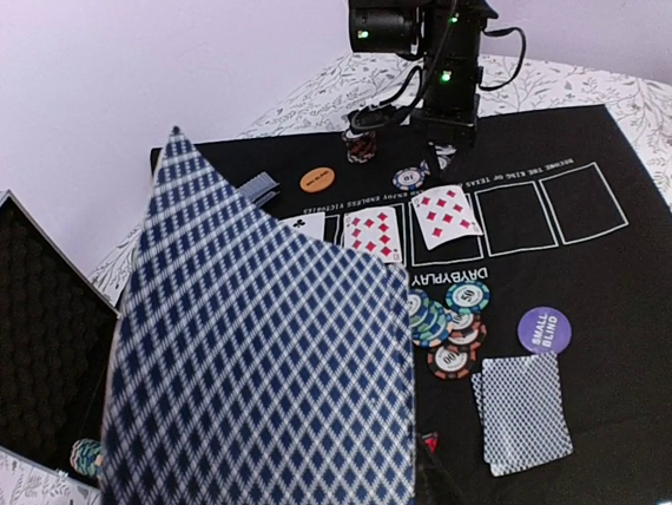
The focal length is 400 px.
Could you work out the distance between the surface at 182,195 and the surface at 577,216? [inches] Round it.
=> 16 in
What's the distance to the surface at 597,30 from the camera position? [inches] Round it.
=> 20 in
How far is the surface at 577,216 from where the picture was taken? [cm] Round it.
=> 35 cm
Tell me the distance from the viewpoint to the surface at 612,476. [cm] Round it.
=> 20 cm
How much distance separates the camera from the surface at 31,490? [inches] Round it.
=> 13 in
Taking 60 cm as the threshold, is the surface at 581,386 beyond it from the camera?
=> no
